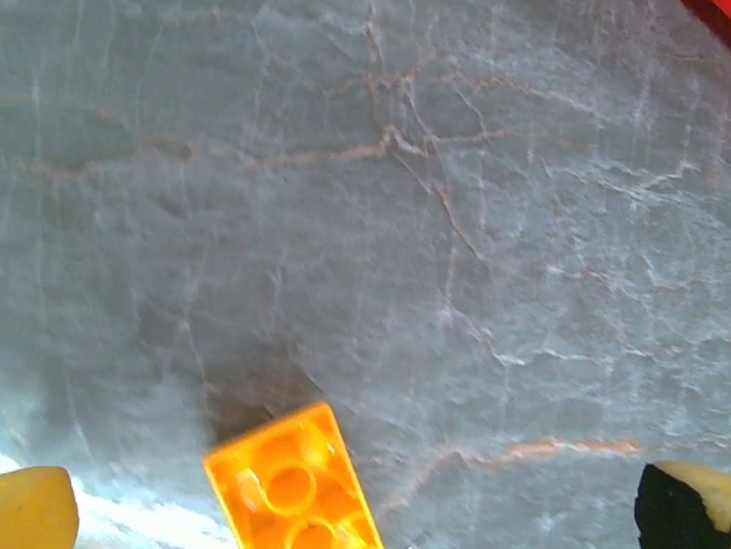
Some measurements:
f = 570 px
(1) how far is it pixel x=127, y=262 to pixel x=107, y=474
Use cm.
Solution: 5.3 cm
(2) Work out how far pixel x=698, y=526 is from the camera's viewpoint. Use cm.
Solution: 7.7 cm
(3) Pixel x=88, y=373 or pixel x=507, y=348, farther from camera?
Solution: pixel x=507, y=348
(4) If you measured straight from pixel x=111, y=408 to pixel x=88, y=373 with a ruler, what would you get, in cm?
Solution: 1.1 cm
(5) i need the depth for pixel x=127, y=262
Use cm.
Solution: 13.9 cm
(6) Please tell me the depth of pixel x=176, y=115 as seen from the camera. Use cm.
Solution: 14.1 cm
